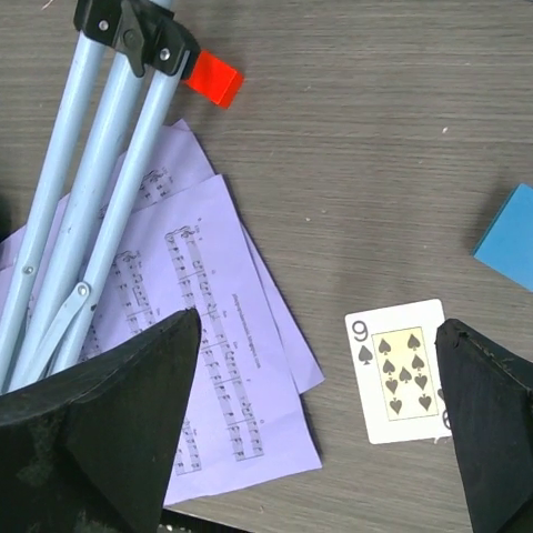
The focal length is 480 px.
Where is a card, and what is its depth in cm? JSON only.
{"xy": [392, 332], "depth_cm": 31.1}
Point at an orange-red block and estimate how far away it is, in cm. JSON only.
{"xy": [215, 78], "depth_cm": 31.6}
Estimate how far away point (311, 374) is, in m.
0.324
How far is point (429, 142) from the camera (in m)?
0.300
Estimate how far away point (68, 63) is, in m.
0.359
